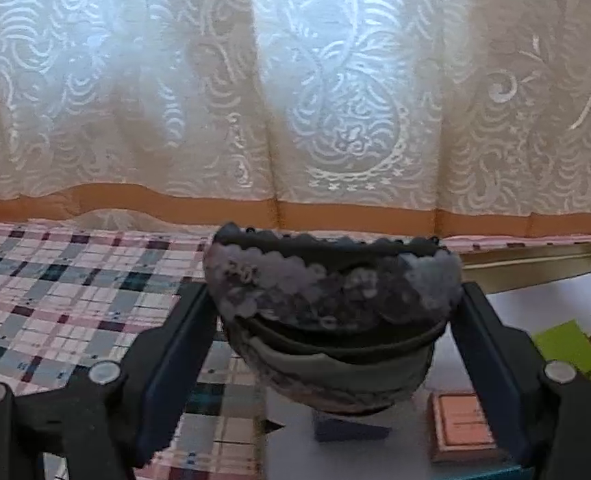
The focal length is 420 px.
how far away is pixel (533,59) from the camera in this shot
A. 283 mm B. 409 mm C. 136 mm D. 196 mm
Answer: A.
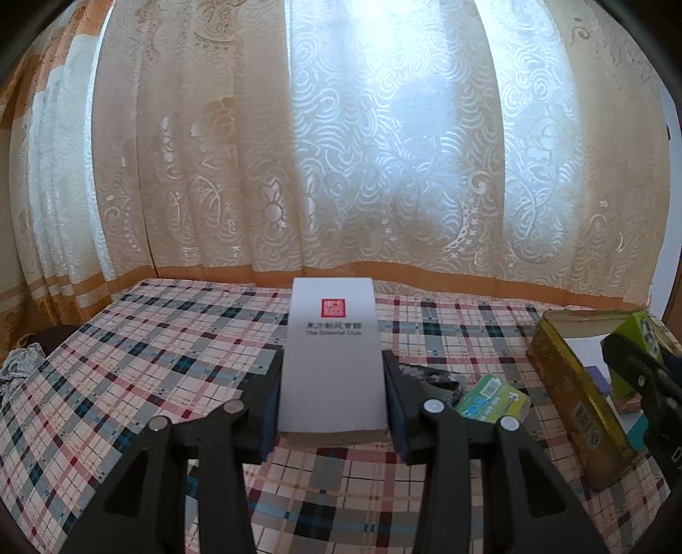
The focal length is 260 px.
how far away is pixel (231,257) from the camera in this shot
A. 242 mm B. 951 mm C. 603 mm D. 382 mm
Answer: D.
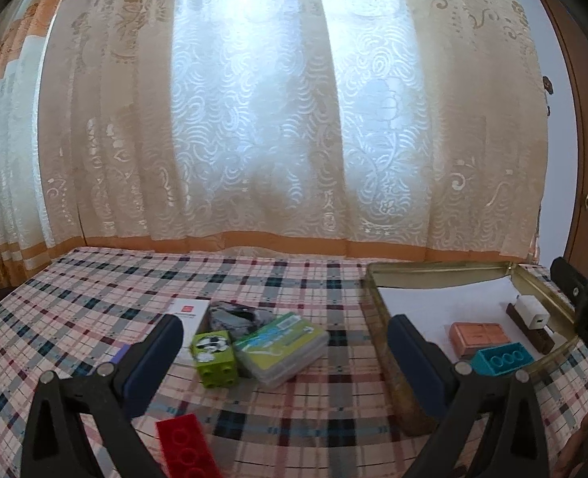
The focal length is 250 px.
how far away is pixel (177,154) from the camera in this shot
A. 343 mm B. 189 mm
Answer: A.
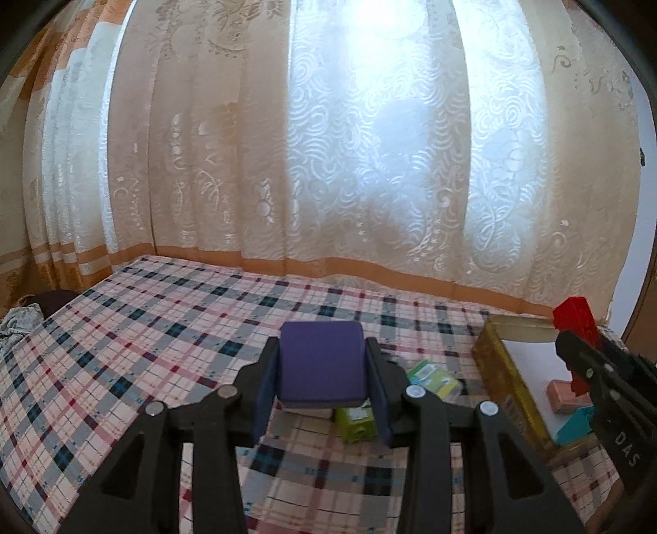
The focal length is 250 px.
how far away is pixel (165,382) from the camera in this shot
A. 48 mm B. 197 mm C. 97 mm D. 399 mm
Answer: B.
